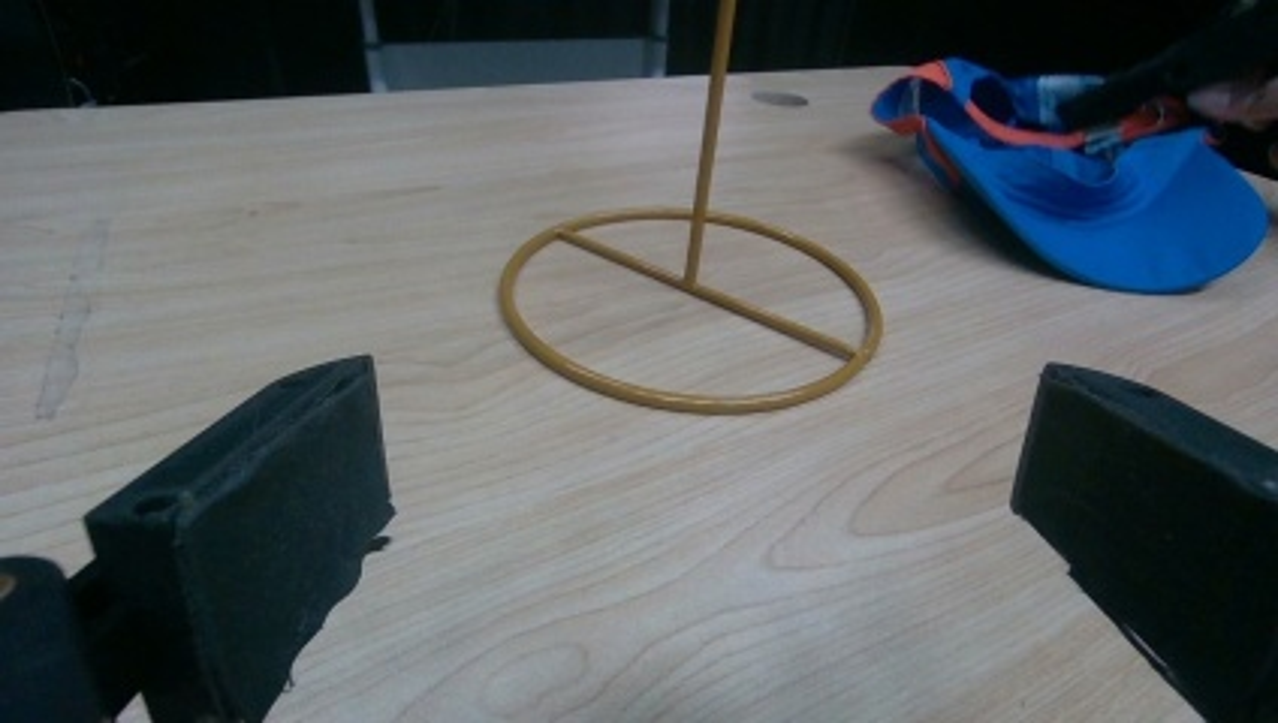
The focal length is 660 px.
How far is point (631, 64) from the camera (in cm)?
181.6
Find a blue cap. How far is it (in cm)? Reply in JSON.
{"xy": [1125, 203], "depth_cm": 35.7}
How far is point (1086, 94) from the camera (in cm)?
39.8
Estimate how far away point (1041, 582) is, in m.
0.168
